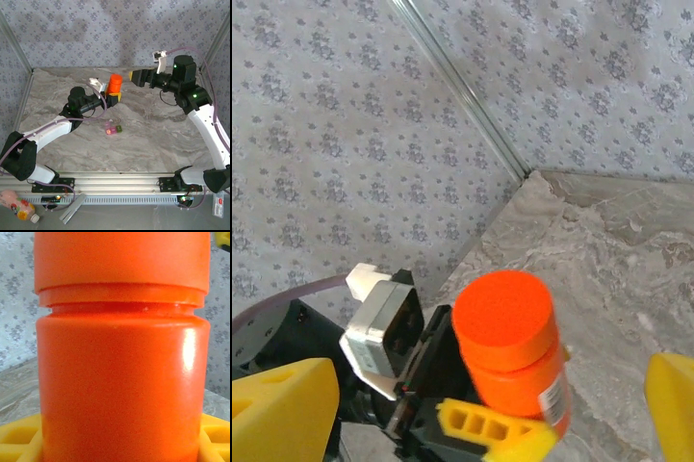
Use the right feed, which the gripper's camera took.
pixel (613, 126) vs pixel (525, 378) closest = pixel (525, 378)
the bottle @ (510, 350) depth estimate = 0.166 m
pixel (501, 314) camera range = 0.177 m
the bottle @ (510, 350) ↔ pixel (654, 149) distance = 0.583 m
